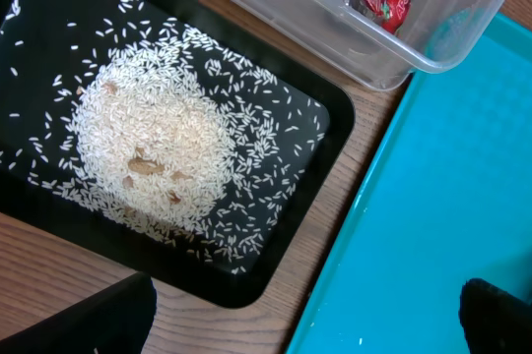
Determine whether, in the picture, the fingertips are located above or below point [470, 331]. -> Above
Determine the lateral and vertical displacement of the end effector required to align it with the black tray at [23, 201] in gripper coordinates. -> 21.3 centimetres left; 4.7 centimetres down
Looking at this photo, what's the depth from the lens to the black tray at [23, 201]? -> 23.6 centimetres
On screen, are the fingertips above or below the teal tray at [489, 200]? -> Below
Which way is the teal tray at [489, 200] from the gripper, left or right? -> Right
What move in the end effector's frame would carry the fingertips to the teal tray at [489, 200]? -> 17.0 centimetres right; 7.9 centimetres down; 19.0 centimetres forward
